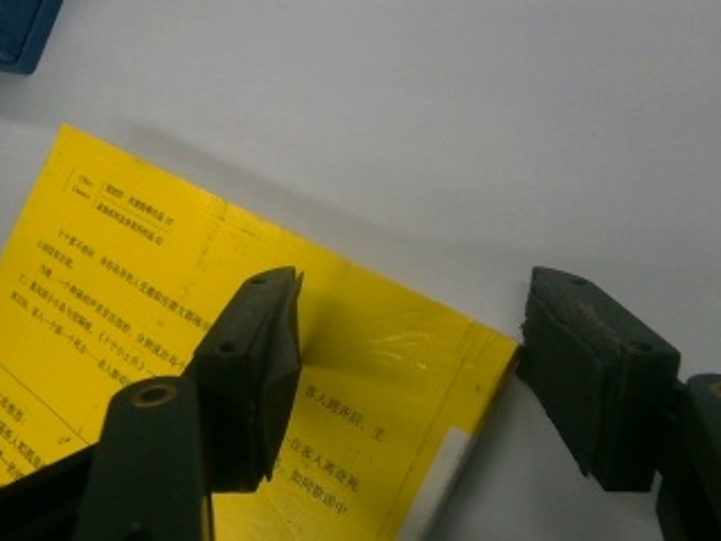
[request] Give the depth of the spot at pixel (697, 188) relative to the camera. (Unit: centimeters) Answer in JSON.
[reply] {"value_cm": 10.1}
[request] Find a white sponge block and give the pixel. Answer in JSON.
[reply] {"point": null}
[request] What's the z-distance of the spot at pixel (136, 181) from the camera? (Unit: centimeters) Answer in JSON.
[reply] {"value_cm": 13.4}
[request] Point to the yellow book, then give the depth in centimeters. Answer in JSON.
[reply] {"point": [120, 305], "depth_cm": 12.8}
